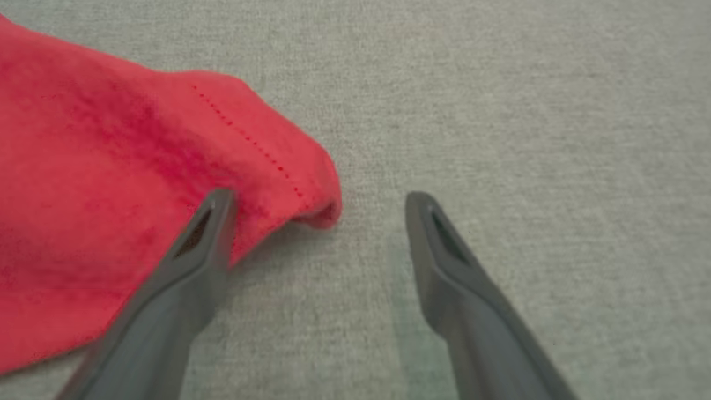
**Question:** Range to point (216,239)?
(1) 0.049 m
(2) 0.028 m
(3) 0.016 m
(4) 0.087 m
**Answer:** 4

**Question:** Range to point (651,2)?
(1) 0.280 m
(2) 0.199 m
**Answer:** 2

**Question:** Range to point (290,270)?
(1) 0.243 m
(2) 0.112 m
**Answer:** 2

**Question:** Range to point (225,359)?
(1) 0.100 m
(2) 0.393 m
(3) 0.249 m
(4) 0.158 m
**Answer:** 1

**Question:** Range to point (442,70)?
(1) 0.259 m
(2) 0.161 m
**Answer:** 2

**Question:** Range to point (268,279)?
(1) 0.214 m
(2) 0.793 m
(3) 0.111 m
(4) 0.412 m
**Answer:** 3

